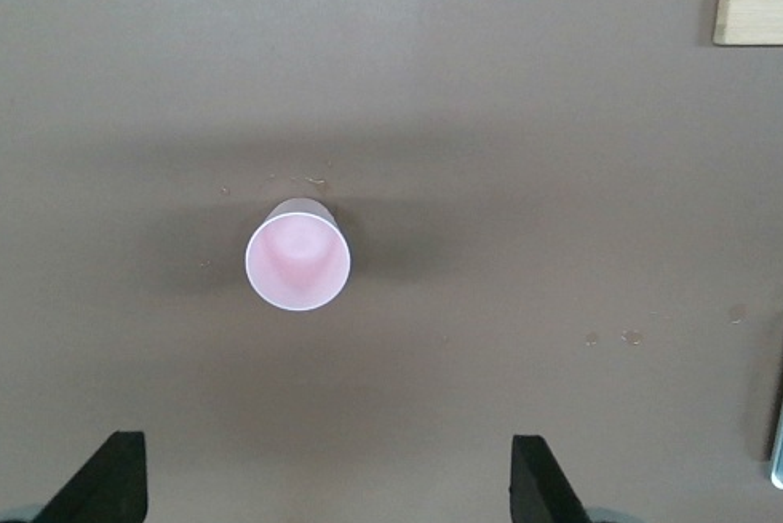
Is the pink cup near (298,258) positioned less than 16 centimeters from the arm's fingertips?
no
